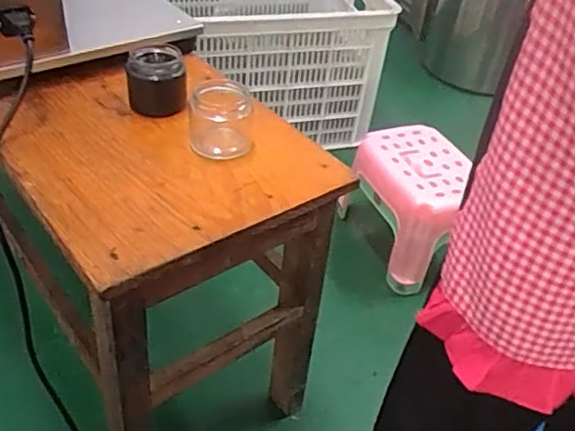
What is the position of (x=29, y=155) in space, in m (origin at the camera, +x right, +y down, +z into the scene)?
(-0.256, -0.059, 0.587)

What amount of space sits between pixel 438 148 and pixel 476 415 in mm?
562

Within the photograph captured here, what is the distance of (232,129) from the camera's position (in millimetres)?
654

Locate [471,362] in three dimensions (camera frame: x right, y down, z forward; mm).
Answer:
(159, 127, 511)

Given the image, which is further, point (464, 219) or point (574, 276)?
point (464, 219)

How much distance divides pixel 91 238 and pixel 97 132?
6.52 inches

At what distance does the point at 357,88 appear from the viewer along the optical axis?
4.376ft

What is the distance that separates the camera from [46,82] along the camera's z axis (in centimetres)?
67.4

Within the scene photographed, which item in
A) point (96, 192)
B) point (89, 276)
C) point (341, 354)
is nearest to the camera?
point (89, 276)

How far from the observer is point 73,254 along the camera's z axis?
0.50 m

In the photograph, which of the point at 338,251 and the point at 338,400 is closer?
the point at 338,400

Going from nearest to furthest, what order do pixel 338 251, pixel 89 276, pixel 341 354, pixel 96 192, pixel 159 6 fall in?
1. pixel 89 276
2. pixel 96 192
3. pixel 159 6
4. pixel 341 354
5. pixel 338 251

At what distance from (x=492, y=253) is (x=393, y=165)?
61.2 cm

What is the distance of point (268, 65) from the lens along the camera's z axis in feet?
4.03

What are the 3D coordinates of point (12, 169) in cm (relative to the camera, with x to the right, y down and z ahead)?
(-26.7, -4.5, 57.6)

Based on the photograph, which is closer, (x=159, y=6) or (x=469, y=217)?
(x=469, y=217)

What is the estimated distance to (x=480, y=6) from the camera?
164.6cm

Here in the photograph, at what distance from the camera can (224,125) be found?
2.124 ft

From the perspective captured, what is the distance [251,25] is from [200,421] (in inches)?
28.64

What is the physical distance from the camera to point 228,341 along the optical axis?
0.68m

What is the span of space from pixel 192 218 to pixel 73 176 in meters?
0.13

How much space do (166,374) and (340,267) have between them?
1.888 feet

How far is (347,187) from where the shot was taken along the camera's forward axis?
0.62 meters
